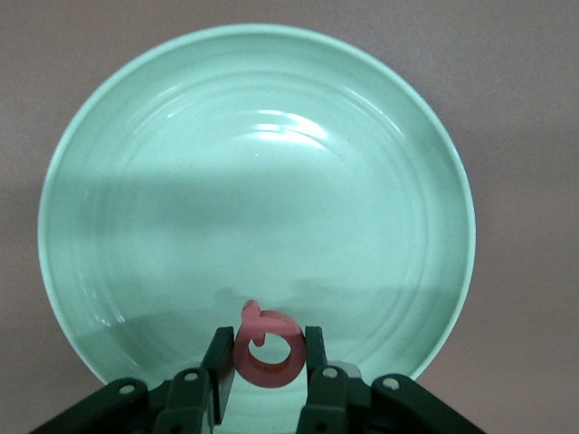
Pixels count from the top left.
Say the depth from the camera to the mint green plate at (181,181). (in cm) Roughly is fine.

17 centimetres

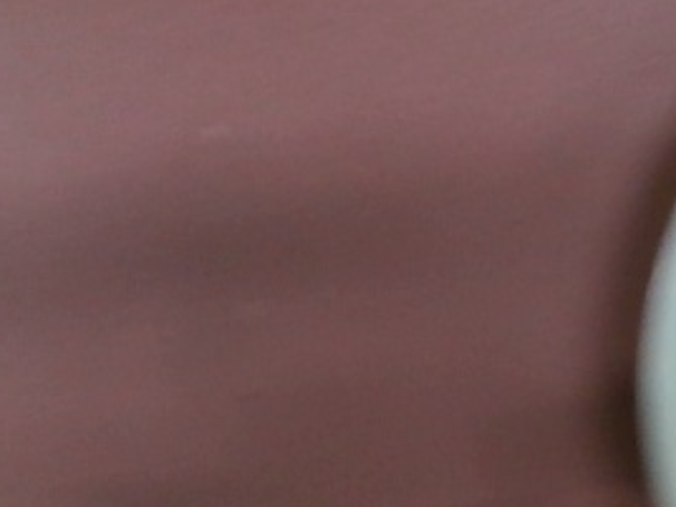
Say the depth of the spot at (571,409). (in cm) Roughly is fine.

22 centimetres

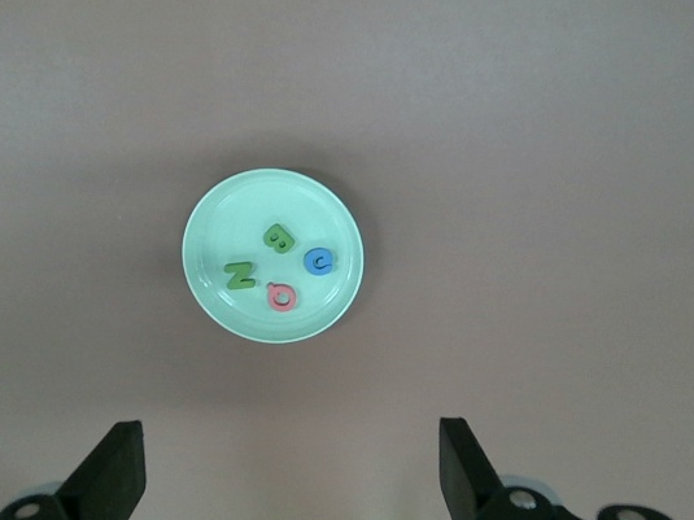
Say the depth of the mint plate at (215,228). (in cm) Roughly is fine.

56 centimetres

